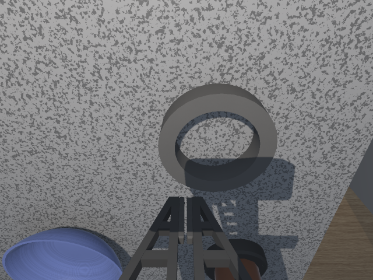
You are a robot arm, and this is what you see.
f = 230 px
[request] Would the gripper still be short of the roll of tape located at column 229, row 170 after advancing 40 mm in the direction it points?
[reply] Yes
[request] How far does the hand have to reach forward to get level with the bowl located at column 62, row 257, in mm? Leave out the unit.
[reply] 113
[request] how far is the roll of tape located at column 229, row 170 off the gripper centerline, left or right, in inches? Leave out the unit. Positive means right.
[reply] +1.8
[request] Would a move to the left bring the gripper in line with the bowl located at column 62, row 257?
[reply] Yes
